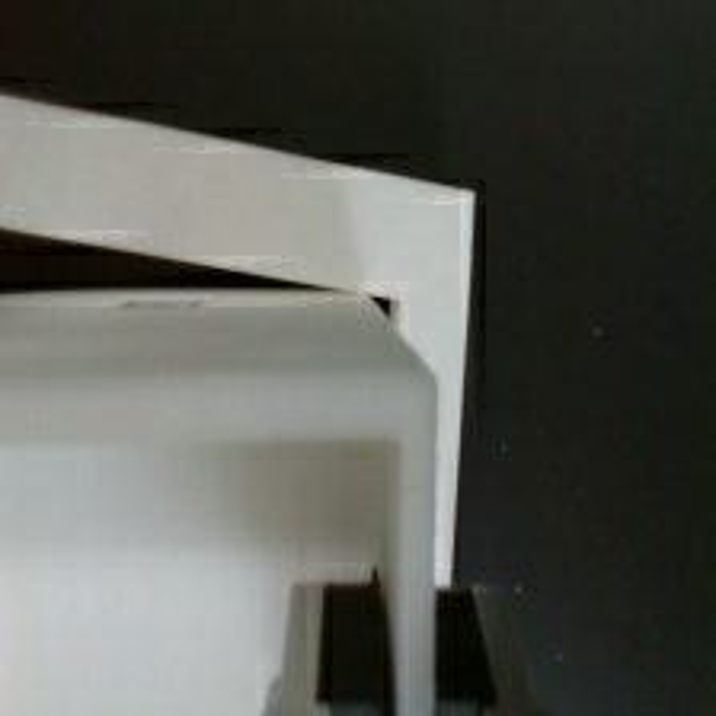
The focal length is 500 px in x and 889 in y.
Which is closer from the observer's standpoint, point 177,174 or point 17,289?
point 177,174

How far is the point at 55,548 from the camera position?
0.133m

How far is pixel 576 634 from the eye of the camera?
0.615 feet

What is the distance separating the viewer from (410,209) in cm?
14.5

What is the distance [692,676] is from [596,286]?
93 millimetres

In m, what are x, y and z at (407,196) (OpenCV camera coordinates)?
(0.013, -0.025, 0.145)

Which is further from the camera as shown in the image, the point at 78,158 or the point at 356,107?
the point at 356,107

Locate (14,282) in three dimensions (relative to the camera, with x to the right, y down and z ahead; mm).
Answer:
(-115, -13, 167)

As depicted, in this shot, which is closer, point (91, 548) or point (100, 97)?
point (91, 548)

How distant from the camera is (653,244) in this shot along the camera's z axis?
0.180 m

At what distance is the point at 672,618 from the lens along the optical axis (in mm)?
189

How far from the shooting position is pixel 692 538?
0.616 ft

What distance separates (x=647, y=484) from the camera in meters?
0.185

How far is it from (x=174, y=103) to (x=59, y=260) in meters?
0.048

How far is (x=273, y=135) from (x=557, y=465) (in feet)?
0.394

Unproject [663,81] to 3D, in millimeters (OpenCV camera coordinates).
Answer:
(105, -53, 177)

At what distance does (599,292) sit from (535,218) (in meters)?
0.028

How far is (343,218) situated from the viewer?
0.473ft

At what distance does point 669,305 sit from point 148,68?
18.6 centimetres

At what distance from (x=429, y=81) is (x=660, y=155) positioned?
83 millimetres

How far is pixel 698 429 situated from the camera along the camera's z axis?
185 millimetres
